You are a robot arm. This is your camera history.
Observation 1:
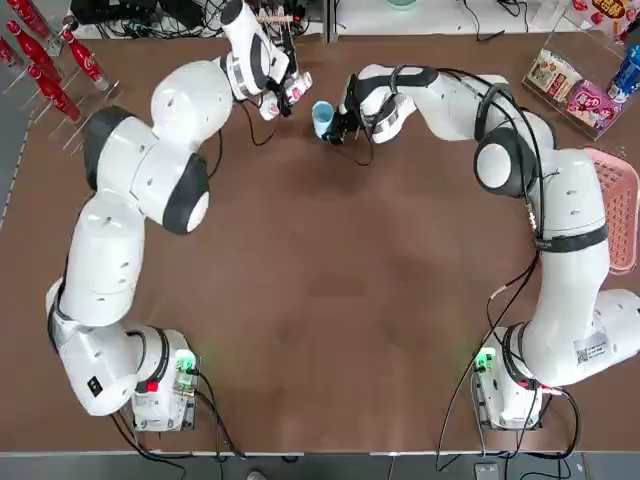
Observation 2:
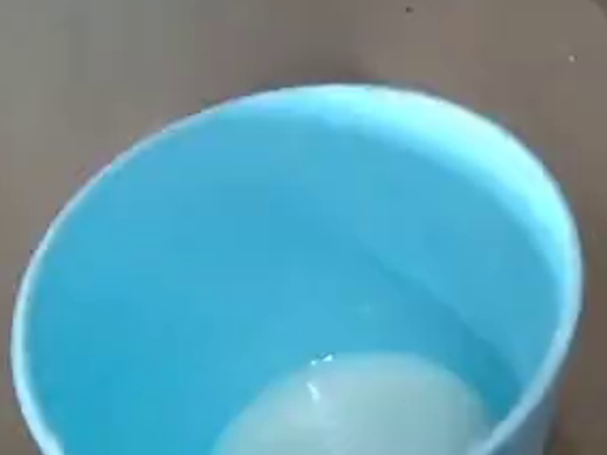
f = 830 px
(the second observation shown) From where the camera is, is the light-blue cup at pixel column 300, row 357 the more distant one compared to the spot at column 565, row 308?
yes
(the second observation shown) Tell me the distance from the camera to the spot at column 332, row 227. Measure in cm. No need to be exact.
15
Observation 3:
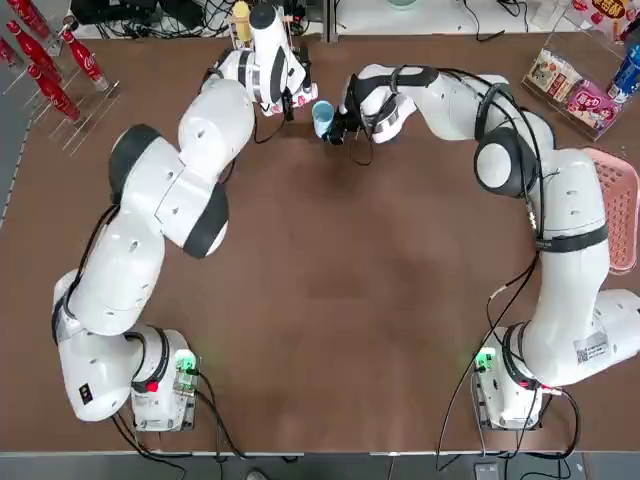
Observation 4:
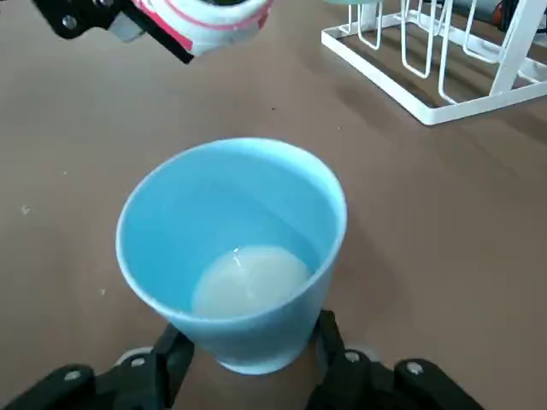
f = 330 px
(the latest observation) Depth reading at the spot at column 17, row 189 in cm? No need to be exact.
27
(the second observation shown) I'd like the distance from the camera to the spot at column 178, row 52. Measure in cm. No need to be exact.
33
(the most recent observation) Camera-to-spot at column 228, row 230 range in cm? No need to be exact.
16
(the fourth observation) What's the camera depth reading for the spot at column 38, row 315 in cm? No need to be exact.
19
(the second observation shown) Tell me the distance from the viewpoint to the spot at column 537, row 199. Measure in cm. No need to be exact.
11
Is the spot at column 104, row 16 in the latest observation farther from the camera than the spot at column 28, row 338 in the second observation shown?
yes
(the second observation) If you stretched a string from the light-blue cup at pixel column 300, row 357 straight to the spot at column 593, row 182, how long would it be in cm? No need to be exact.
11
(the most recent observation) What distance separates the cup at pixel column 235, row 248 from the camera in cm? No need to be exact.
17
